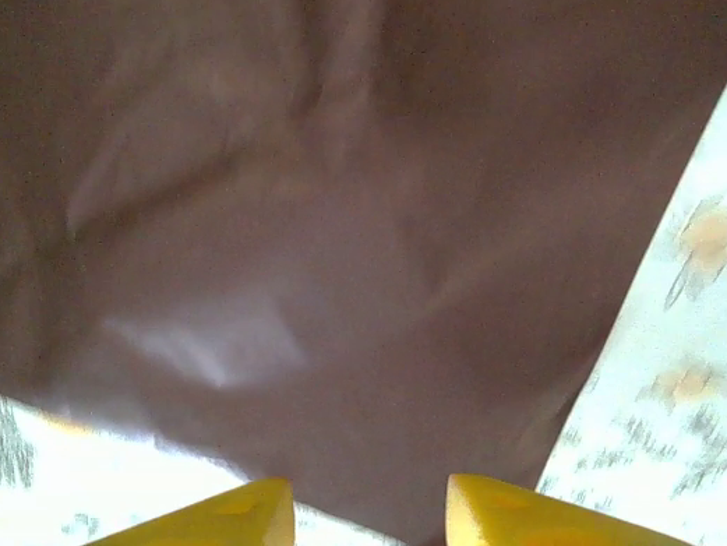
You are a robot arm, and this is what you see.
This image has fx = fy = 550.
[request] The surface at (x=466, y=23) or the surface at (x=588, y=488): which one is nearer the camera?
[reply] the surface at (x=466, y=23)
[request] Please compare the surface at (x=34, y=267) and the surface at (x=684, y=482) and say which is nearer to the camera.
[reply] the surface at (x=684, y=482)
[request] Camera distance of the surface at (x=115, y=101)?
[reply] 18.7 centimeters
[request] Depth reading at the surface at (x=256, y=189)?
[reply] 18.4 centimeters
[request] How far does the surface at (x=145, y=261) lie from the point of view of this shot?
[reply] 20.4 centimeters
